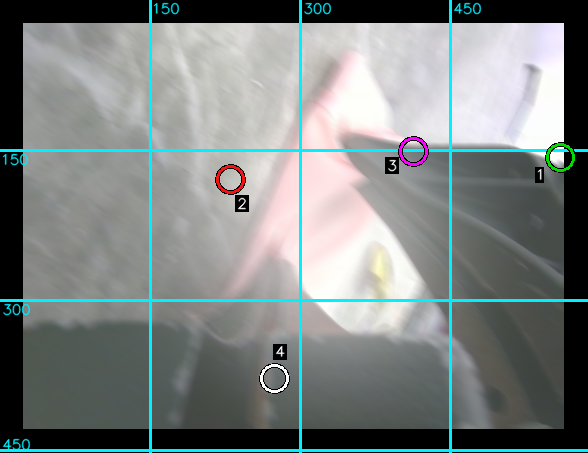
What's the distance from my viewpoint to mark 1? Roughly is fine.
26 inches

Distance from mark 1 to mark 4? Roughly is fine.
34 inches

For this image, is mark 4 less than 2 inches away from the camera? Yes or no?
yes

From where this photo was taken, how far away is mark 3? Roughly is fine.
6 inches

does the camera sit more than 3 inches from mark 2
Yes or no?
yes

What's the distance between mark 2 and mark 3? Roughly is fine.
3 inches

